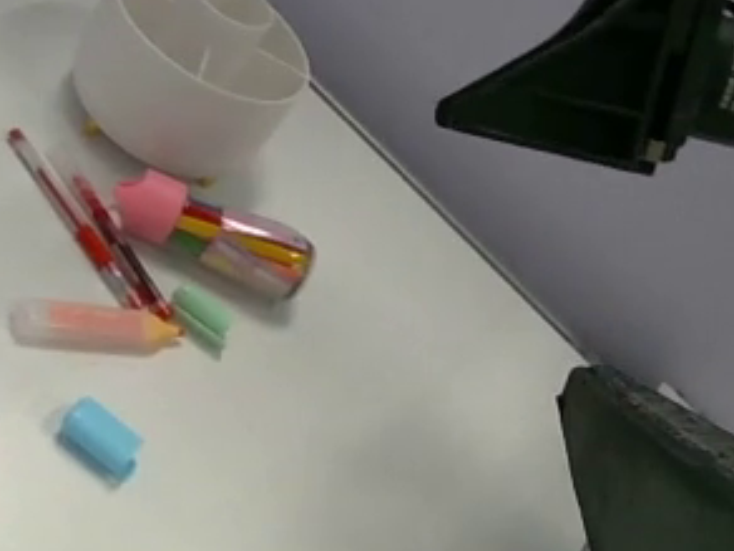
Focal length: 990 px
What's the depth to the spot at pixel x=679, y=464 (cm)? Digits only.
10.6
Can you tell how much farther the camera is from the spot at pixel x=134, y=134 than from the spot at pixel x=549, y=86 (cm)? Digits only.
24.9
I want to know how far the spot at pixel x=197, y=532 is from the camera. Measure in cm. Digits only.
50.9
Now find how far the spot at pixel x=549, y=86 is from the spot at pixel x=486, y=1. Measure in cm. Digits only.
48.7
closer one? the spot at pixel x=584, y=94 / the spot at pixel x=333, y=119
spot at pixel x=584, y=94
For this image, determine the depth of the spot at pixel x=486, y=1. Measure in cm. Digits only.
85.3
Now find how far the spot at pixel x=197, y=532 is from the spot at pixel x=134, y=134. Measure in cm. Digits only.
27.2
